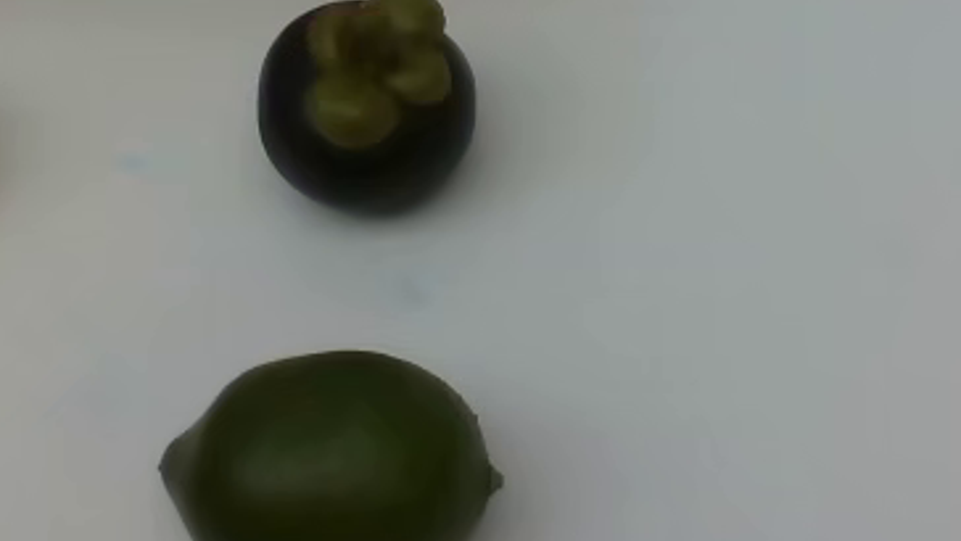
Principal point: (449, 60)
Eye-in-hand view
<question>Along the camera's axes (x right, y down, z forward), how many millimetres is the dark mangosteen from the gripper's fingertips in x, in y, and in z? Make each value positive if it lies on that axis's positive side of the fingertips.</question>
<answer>(-24, -19, 315)</answer>
